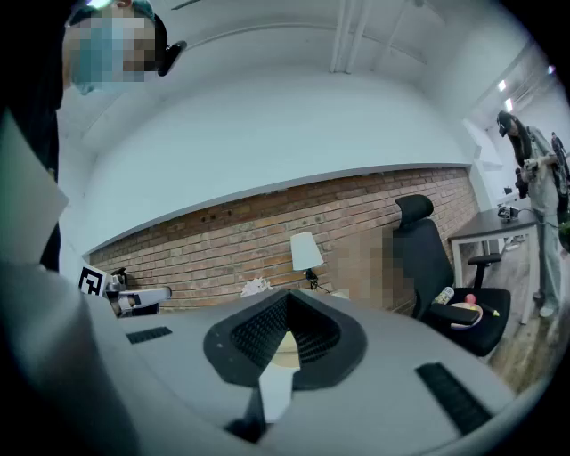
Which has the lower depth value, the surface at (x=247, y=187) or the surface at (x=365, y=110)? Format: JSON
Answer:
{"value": "surface at (x=247, y=187)"}
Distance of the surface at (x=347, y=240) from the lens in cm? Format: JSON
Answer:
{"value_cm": 79.8}
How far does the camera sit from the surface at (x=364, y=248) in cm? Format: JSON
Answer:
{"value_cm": 78.7}
